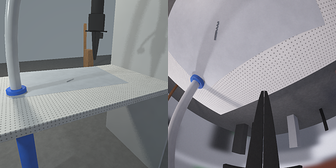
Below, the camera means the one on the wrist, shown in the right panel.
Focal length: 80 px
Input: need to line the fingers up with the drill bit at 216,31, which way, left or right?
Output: left
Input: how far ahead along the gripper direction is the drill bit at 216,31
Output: 5.9 in
